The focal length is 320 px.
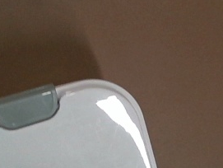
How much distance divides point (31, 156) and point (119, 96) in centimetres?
11.4

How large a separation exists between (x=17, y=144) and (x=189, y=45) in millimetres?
312

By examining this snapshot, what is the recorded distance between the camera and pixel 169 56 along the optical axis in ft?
1.69

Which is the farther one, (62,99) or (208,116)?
(208,116)

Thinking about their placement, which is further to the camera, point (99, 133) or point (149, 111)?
point (149, 111)

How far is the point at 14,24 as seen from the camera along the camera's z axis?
47.3cm

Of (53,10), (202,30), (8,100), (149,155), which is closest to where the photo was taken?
(8,100)

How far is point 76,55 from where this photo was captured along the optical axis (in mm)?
493

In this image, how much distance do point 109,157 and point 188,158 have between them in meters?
0.23

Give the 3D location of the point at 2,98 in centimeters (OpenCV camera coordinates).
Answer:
(-11.3, 1.4, 34.2)

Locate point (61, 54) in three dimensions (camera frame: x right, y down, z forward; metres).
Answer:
(-0.075, -0.045, 0.489)

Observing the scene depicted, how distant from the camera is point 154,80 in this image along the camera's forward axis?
0.52 metres

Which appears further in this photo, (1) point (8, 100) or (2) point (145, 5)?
(2) point (145, 5)

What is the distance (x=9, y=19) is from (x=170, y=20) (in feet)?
0.81

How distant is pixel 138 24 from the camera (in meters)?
0.50

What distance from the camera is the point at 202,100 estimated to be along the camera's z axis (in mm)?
534

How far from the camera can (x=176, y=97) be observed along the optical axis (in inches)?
20.72

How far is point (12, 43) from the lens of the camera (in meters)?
0.48

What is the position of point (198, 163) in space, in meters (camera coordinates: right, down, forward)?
(0.152, 0.137, 0.549)

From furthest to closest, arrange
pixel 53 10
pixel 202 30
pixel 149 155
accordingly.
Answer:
pixel 202 30
pixel 53 10
pixel 149 155

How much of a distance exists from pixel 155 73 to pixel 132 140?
0.574 feet

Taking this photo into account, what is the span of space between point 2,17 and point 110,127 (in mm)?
240

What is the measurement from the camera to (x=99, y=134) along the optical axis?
36.0cm
